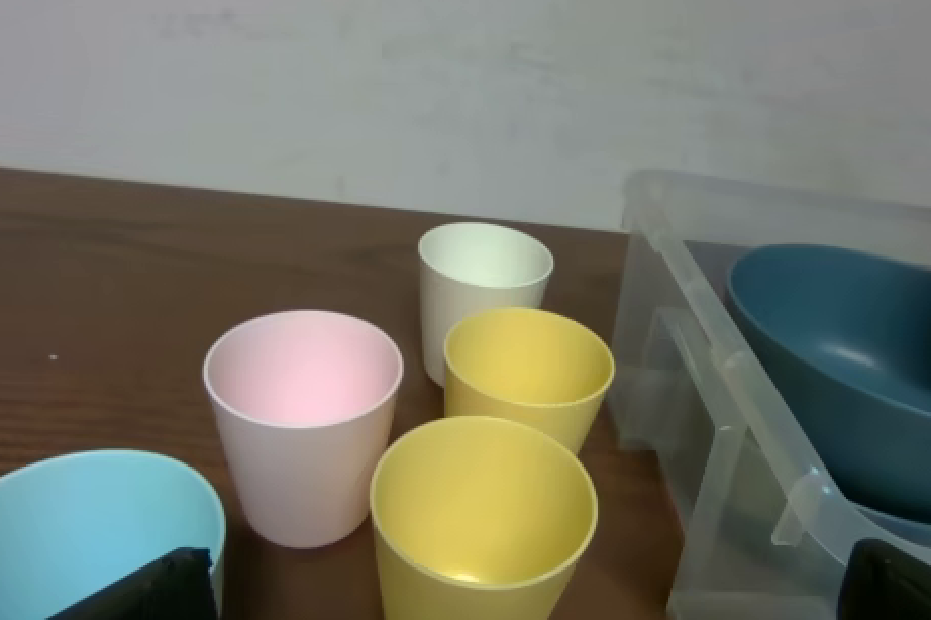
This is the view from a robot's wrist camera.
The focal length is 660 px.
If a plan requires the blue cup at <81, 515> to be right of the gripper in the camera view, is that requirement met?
No

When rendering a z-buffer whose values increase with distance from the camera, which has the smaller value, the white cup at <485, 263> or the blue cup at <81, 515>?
The blue cup

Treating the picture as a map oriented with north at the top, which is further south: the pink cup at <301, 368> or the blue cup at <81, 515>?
The blue cup

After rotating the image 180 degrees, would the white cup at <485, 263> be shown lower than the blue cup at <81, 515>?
Yes

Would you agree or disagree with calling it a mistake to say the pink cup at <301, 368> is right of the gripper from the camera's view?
Agree

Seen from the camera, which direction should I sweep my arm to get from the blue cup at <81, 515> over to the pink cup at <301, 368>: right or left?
Right

